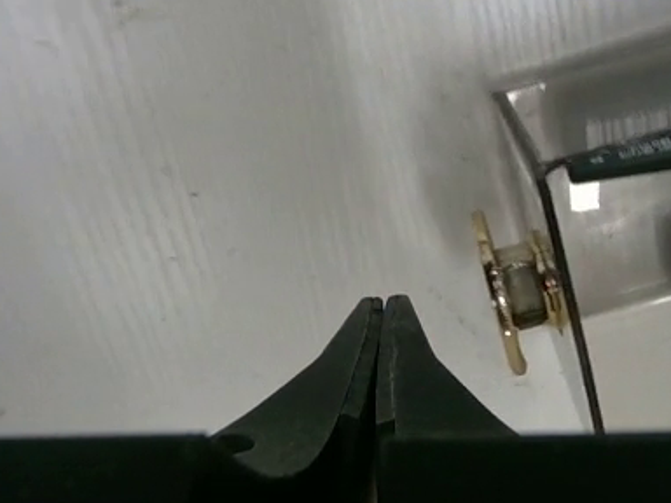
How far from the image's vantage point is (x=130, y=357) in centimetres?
22.1

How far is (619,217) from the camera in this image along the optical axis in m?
0.193

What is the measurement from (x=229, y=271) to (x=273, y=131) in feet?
0.147

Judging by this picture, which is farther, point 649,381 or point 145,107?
point 649,381

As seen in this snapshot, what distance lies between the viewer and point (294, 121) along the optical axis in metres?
0.185

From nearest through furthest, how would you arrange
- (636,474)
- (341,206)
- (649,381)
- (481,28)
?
(636,474) → (481,28) → (341,206) → (649,381)

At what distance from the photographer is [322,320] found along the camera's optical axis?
0.696ft

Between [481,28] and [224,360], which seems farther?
[224,360]

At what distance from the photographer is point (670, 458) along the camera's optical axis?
0.032 m

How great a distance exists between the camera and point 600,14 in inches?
6.60

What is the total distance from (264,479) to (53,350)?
0.643ft

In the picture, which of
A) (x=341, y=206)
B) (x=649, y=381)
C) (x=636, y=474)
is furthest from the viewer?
(x=649, y=381)

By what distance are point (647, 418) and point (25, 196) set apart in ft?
0.671

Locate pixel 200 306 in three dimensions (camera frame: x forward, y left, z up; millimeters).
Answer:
(212, 40, -16)

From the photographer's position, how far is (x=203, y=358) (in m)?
0.220

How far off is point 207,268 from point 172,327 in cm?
2.4

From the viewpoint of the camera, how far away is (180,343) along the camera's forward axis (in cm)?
21.8

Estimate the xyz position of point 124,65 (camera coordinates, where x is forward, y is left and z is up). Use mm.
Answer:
(181, 53, 48)

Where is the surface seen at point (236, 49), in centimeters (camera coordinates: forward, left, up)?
(17.7, 2.5, 5.1)

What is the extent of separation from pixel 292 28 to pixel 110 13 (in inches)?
1.76

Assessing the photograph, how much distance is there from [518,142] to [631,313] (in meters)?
0.070

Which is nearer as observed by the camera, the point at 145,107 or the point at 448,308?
the point at 145,107

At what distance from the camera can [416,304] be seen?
209mm
